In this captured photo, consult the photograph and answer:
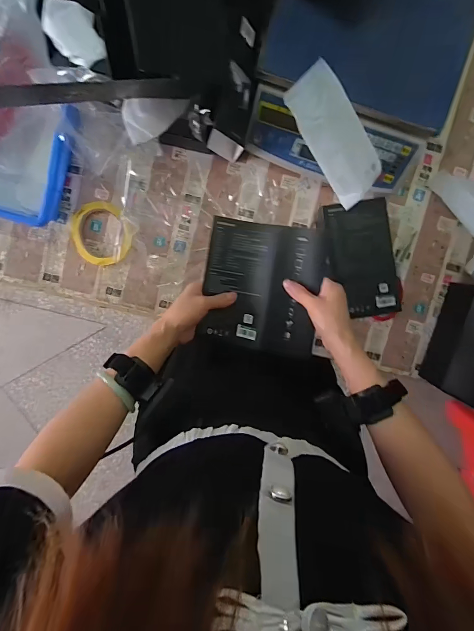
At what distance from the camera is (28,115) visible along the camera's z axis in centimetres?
50.9

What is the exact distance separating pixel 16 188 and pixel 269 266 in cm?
44.3

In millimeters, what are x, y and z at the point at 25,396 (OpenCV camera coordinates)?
(-916, 330, 1555)

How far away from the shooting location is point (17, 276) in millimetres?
603

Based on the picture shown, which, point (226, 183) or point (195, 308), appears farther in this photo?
point (226, 183)

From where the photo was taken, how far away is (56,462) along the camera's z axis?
366 mm

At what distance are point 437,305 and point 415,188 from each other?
0.713ft

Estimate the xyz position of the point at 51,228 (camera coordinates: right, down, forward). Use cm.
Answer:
(-32.0, -15.9, 58.5)

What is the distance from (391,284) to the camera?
518 mm

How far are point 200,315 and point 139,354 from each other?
9.4 cm

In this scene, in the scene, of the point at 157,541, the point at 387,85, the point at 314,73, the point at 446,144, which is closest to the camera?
the point at 157,541

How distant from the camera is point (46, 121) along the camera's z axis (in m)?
0.524

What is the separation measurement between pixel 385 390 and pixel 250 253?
9.74 inches

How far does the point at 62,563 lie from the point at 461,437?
160.7cm

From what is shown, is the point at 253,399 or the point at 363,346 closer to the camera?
the point at 253,399

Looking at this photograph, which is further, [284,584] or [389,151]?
[389,151]

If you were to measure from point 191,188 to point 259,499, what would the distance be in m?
0.488

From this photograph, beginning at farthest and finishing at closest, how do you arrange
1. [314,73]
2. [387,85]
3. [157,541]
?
1. [387,85]
2. [314,73]
3. [157,541]

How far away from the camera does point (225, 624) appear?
165 mm

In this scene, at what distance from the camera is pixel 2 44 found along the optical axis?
0.417 metres

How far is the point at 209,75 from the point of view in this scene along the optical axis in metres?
0.389

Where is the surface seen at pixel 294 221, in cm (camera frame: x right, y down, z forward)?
(10.4, -17.3, 57.8)

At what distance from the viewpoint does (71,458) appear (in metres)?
0.377
